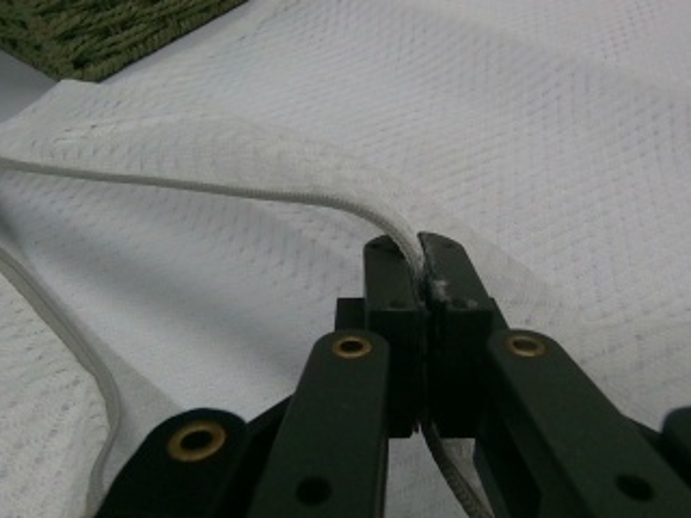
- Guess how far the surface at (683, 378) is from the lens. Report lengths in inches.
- 4.9 in
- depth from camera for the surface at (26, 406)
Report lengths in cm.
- 14.5 cm
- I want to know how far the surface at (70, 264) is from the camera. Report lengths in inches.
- 7.1 in
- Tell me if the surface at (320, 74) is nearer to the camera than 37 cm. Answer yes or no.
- Yes
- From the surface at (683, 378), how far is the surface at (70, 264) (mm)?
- 206 mm
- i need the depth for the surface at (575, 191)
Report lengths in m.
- 0.173 m
